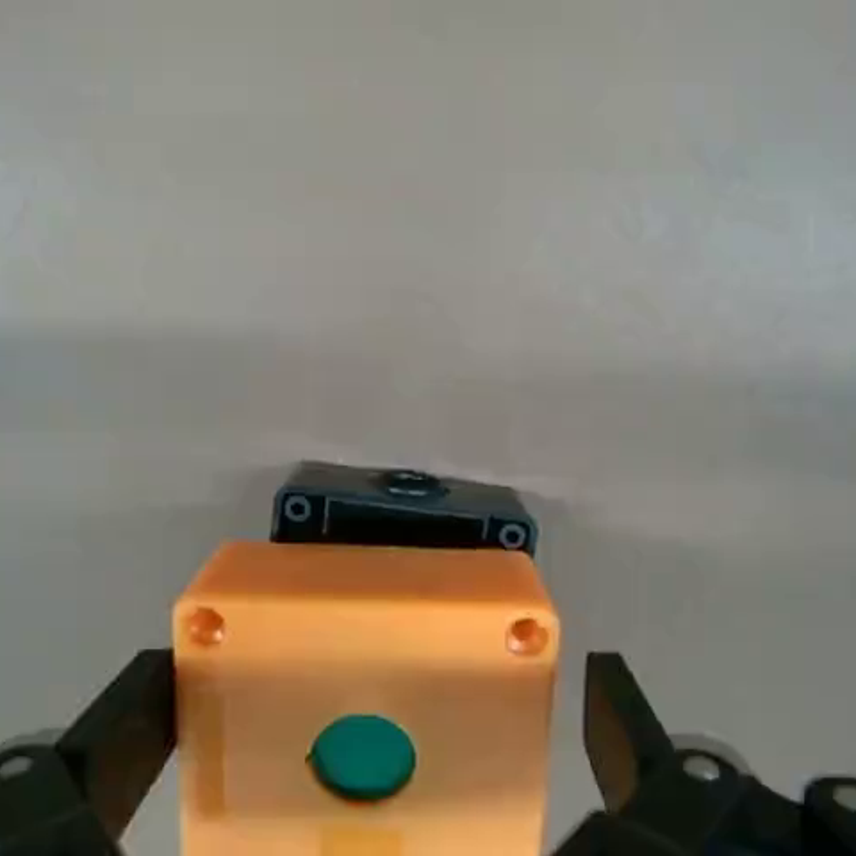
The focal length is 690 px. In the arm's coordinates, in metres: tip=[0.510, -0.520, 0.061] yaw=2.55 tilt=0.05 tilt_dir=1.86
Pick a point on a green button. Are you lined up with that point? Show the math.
Green button: pixel (364, 758)
Spot straight below the gripper: (385, 662)
Error right in the image ≈ -0.003 m
Error up in the image ≈ -0.009 m
Image right, in the arm's axes = (cos(yaw), sin(yaw)) = (cos(2.55), sin(2.55)) = (-0.830, 0.558)
Image up, in the arm's axes = (-sin(yaw), cos(yaw)) = (-0.558, -0.830)
Move = error right · image right + error up · image up = -0.003 · (-0.830, 0.558) + (-0.009) · (-0.558, -0.830) = (0.008, 0.006) m
New position = tip + move = (0.510, -0.520) + (0.008, 0.006) = (0.518, -0.514) m
Distance to move = √(0.008² + 0.006²) = 0.010 m
Lined up (within 0.02 m)? 0.010 < 0.02, so yes
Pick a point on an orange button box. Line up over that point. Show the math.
Orange button box: pixel (368, 703)
Spot straight below the gripper: (385, 662)
Error right in the image ≈ -0.003 m
Error up in the image ≈ 0.002 m
Image right, in the arm's axes = (cos(yaw), sin(yaw)) = (cos(2.55), sin(2.55)) = (-0.830, 0.558)
Image up, in the arm's axes = (-sin(yaw), cos(yaw)) = (-0.558, -0.830)
Move = error right · image right + error up · image up = -0.003 · (-0.830, 0.558) + 0.002 · (-0.558, -0.830) = (0.001, -0.003) m
New position = tip + move = (0.510, -0.520) + (0.001, -0.003) = (0.511, -0.523) m
Distance to move = √(0.001² + (-0.003)²) = 0.003 m
Lined up to begin with (within 0.02 m)? 0.003 < 0.02, so yes
